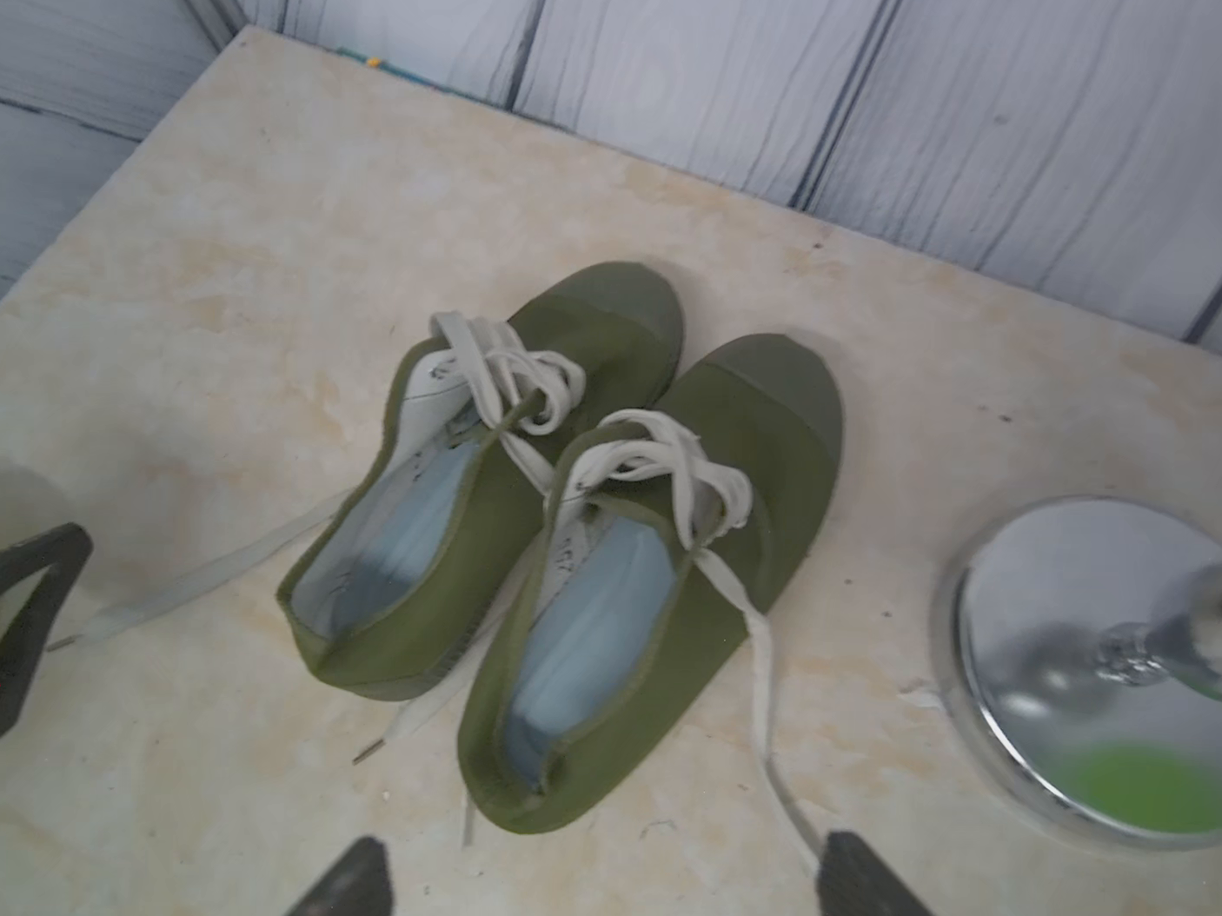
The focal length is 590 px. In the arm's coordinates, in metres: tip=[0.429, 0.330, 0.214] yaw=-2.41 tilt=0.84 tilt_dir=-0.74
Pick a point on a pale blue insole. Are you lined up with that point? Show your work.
Pale blue insole: pixel (592, 631)
Going straight down, the gripper lands at: (654, 780)
Gap right in the picture ≈ -0.028 m
Gap up in the picture ≈ 0.063 m
Picture right, in the arm's axes = (cos(yaw), sin(yaw)) = (cos(-2.41), sin(-2.41)) = (-0.744, -0.668)
Picture up, in the arm's axes = (-sin(yaw), cos(yaw)) = (0.668, -0.744)
Move = gap right · picture right + gap up · picture up = -0.028 · (-0.744, -0.668) + 0.063 · (0.668, -0.744) = (0.063, -0.028) m
Goal = tip + move = (0.429, 0.330) + (0.063, -0.028) = (0.492, 0.302) m
Length of the move = √(0.063² + (-0.028)²) = 0.069 m
Lined up (within 0.02 m)? 0.069 ≥ 0.02, so no
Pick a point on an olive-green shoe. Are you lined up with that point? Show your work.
Olive-green shoe: pixel (499, 388)
Going straight down, the gripper lands at: (654, 780)
Gap right in the picture ≈ -0.062 m
Gap up in the picture ≈ 0.150 m
Picture right, in the arm's axes = (cos(yaw), sin(yaw)) = (cos(-2.41), sin(-2.41)) = (-0.744, -0.668)
Picture up, in the arm's axes = (-sin(yaw), cos(yaw)) = (0.668, -0.744)
Move = gap right · picture right + gap up · picture up = -0.062 · (-0.744, -0.668) + 0.150 · (0.668, -0.744) = (0.146, -0.070) m
Goal = tip + move = (0.429, 0.330) + (0.146, -0.070) = (0.575, 0.260) m
Length of the move = √(0.146² + (-0.070)²) = 0.162 m
Lined up (within 0.02 m)? 0.162 ≥ 0.02, so no
